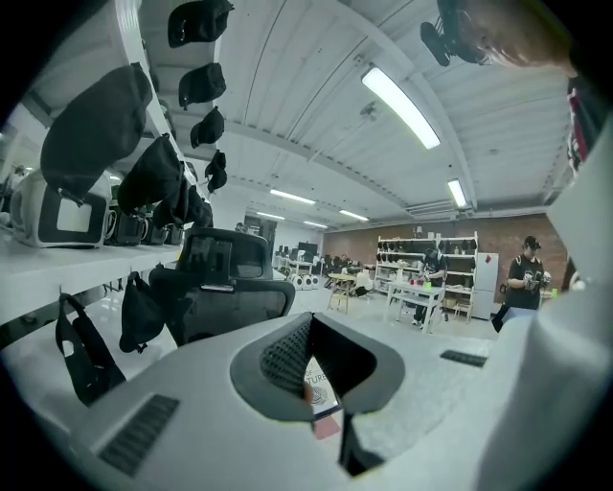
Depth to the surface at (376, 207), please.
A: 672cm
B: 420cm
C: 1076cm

B

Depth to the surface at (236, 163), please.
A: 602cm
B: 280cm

B

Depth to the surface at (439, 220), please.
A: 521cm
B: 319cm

B

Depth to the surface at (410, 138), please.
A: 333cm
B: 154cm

B

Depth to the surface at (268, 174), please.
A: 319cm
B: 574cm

A

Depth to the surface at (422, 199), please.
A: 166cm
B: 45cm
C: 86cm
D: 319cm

D

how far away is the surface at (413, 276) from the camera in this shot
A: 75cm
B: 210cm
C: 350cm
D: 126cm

C

